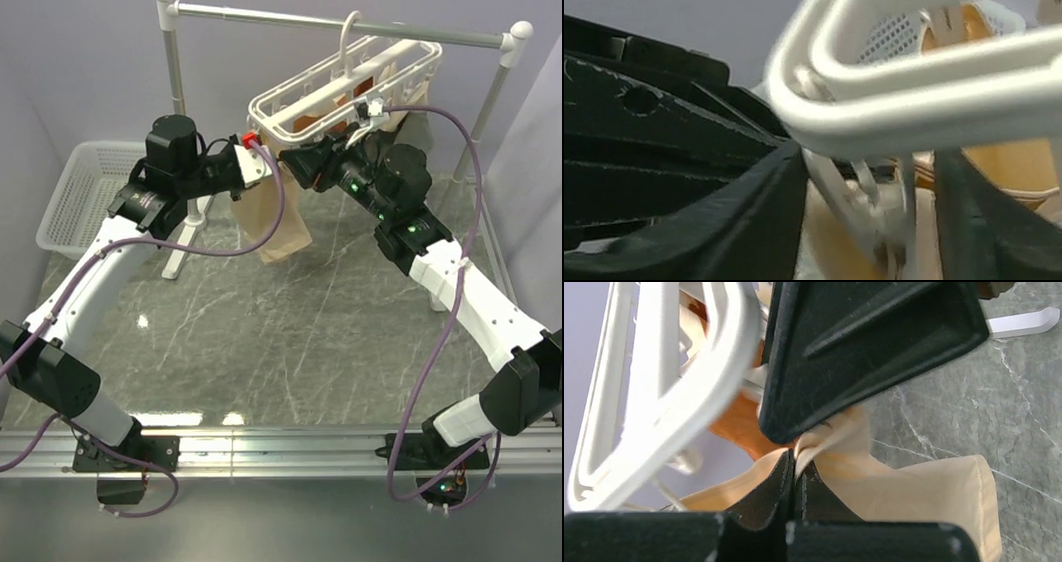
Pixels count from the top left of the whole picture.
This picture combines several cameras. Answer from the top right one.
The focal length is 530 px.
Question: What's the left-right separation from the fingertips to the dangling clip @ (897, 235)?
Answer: 8 millimetres right

